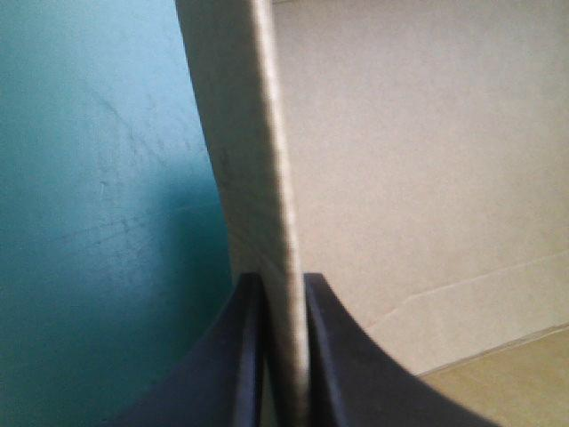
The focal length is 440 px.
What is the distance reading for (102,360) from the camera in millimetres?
247

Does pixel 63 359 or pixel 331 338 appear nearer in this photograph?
pixel 331 338

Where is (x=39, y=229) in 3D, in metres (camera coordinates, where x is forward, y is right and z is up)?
(0.252, -0.137, -0.021)

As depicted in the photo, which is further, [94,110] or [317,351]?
[94,110]

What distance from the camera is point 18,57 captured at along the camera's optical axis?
0.888ft

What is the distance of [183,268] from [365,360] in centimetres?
21.1

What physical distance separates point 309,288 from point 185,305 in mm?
181

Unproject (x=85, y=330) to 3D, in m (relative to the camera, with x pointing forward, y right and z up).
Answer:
(0.248, -0.109, -0.078)

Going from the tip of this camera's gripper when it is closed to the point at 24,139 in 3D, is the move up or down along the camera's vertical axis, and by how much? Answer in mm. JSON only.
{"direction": "up", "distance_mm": 62}

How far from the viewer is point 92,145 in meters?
0.27

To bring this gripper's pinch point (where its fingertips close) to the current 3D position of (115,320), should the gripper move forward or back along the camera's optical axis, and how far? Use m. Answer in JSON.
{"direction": "forward", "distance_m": 0.134}

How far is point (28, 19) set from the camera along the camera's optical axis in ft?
0.91

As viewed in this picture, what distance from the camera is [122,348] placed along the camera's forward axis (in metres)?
0.25

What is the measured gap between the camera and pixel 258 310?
0.10 m

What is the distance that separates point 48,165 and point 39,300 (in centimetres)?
7.7

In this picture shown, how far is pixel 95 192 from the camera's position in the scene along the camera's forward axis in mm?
267

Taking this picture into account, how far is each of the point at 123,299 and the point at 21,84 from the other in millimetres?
143

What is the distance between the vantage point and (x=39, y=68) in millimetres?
273

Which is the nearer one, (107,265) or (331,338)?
(331,338)

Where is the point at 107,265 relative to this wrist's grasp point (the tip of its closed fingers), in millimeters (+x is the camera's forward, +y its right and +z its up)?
(140, -103, -12)

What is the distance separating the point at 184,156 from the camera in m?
0.29

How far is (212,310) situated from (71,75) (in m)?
0.17

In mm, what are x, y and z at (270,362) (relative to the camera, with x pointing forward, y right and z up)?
(107, -2, -42)

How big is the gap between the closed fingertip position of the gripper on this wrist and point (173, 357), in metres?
0.17

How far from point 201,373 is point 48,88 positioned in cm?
25.5
